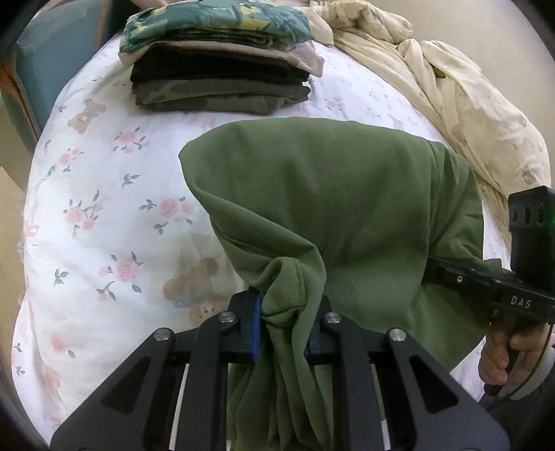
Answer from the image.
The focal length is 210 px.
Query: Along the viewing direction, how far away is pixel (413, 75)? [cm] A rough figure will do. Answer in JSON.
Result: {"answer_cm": 52}
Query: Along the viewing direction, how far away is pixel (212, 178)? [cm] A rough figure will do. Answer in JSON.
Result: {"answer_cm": 9}
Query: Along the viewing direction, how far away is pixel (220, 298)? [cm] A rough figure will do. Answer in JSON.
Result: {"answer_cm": 16}
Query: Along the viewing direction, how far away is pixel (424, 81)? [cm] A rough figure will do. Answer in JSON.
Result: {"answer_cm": 48}
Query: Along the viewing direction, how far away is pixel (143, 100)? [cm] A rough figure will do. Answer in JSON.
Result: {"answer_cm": 21}
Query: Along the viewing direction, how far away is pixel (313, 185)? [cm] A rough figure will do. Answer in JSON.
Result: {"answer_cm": 10}
